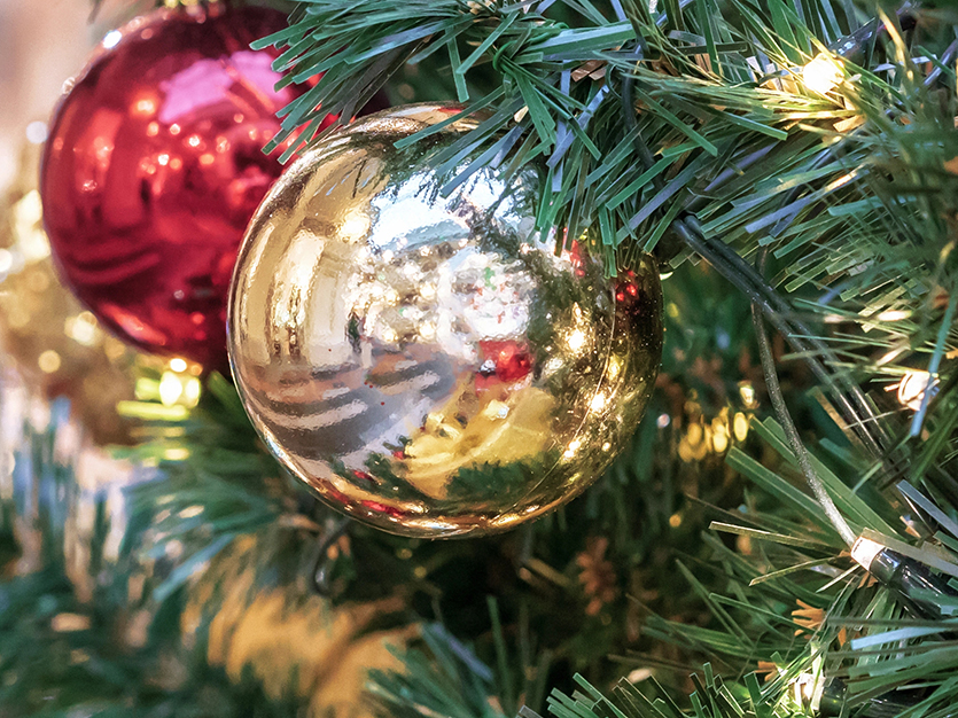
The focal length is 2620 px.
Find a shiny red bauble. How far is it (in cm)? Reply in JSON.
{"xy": [164, 172], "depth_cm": 54.7}
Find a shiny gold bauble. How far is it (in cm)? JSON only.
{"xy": [433, 340], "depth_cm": 45.7}
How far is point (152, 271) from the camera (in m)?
0.552
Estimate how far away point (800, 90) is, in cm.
42.9
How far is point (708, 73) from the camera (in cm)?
44.1
